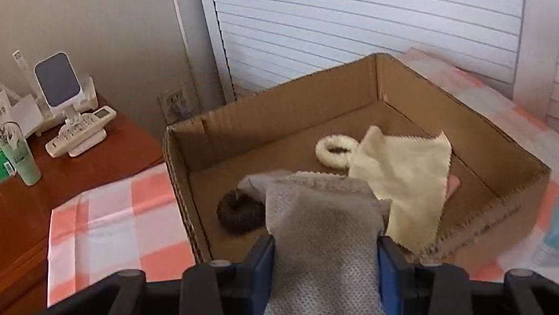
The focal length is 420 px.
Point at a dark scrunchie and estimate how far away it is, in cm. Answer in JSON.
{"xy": [240, 213], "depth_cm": 34.0}
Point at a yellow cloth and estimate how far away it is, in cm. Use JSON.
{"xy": [407, 170], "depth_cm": 37.0}
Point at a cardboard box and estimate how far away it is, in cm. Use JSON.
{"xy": [270, 130], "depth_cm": 43.3}
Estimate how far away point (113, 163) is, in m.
0.553
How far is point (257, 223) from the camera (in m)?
0.338
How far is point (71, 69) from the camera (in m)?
0.566
